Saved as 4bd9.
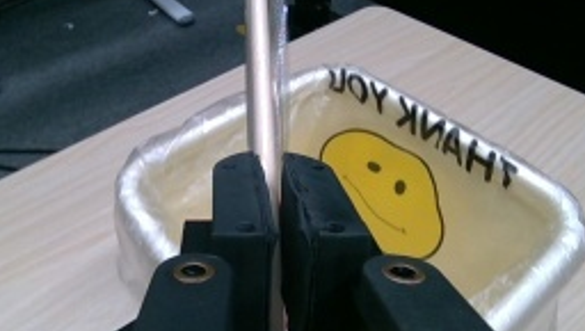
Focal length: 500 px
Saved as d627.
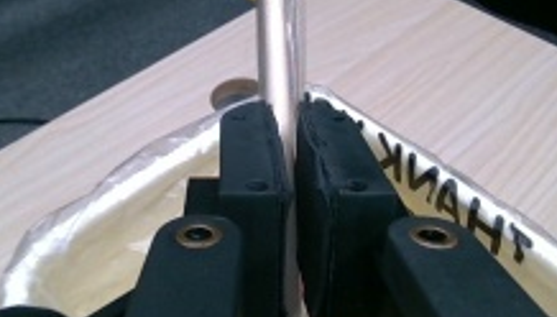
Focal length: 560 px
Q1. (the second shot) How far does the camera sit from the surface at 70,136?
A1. Approx. 0.43m

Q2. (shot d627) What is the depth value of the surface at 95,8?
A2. Approx. 1.62m

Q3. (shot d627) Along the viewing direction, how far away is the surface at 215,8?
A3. Approx. 1.63m

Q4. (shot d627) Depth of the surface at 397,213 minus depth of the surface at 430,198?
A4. Approx. -0.14m

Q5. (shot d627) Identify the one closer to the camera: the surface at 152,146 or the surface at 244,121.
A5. The surface at 244,121

